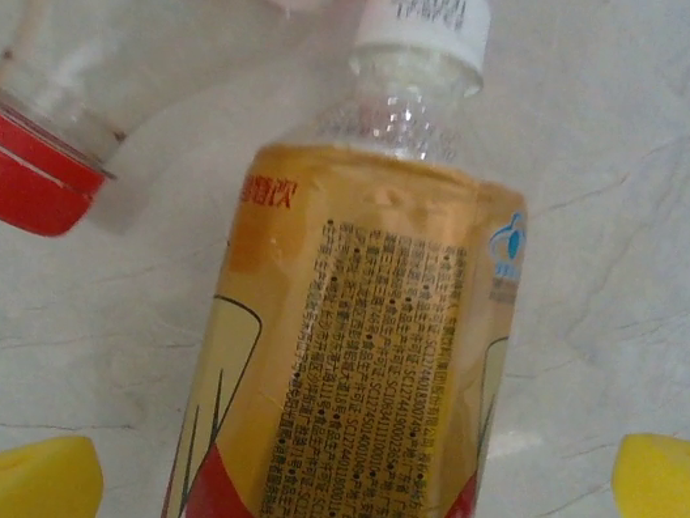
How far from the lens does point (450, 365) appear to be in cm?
9.3

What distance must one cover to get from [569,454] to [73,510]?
0.505 feet

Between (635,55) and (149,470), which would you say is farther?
(635,55)

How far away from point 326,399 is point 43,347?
0.092 m

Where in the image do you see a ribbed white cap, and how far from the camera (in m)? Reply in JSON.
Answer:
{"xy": [420, 13], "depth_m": 0.107}

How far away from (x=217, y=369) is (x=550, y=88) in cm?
13.6

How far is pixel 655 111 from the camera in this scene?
0.571 ft

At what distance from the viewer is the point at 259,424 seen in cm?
9.0

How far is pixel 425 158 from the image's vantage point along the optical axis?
9.5 cm

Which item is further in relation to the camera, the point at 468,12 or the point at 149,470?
the point at 149,470

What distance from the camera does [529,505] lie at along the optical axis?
17.2cm

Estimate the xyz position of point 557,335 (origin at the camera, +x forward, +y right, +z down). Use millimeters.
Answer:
(171, 71, 26)

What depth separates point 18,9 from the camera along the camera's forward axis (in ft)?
0.436

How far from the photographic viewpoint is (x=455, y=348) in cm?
9.4

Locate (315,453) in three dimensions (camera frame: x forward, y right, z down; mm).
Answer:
(89, -5, 34)

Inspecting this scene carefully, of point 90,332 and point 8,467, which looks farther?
point 90,332

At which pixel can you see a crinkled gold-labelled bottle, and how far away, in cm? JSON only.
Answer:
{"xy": [366, 345], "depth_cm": 9.0}

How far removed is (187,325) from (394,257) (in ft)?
0.259

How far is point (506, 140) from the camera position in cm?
16.3
